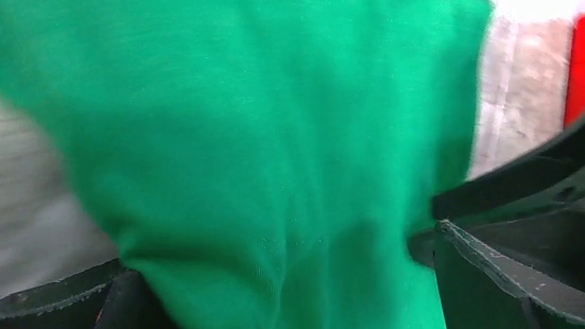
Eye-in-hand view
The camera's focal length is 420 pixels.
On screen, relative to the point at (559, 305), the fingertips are higher.
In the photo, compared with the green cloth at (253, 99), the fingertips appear lower.
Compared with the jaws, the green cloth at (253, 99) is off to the left.
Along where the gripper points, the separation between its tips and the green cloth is 2.7 cm.
